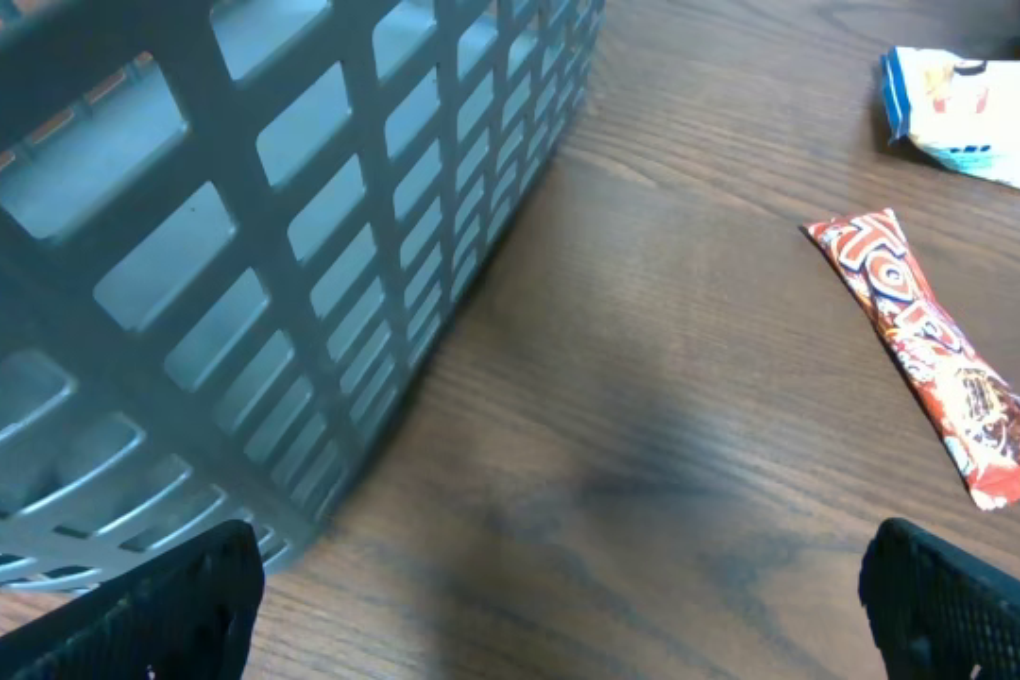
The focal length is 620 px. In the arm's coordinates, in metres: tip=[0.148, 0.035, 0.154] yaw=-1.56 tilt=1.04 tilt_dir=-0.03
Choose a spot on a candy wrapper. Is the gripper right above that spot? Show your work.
Candy wrapper: pixel (1013, 459)
Going straight down, the gripper lands at: (518, 665)
Error right in the image ≈ 0.221 m
Error up in the image ≈ 0.084 m
Image right, in the arm's axes = (cos(yaw), sin(yaw)) = (cos(-1.56), sin(-1.56)) = (0.011, -1.000)
Image up, in the arm's axes = (-sin(yaw), cos(yaw)) = (1.000, 0.011)
Move = error right × image right + error up × image up = 0.221 × (0.011, -1.000) + 0.084 × (1.000, 0.011) = (0.086, -0.220) m
Target = tip + move = (0.148, 0.035) + (0.086, -0.220) = (0.234, -0.185) m
Distance to move = √(0.086² + (-0.220)²) = 0.236 m
Lined up (within 0.02 m)? 0.236 ≥ 0.02, so no
